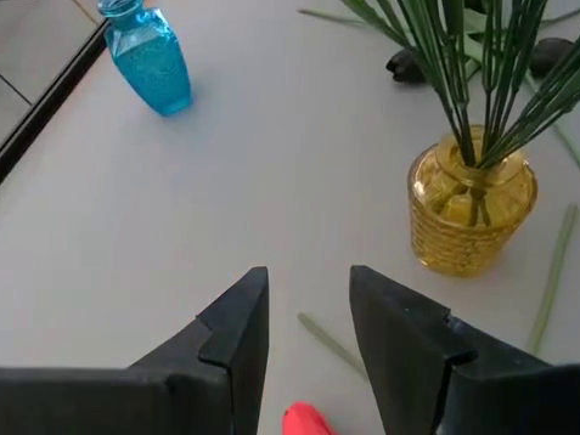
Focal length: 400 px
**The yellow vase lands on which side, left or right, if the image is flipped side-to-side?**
Left

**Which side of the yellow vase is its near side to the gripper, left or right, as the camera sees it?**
Left

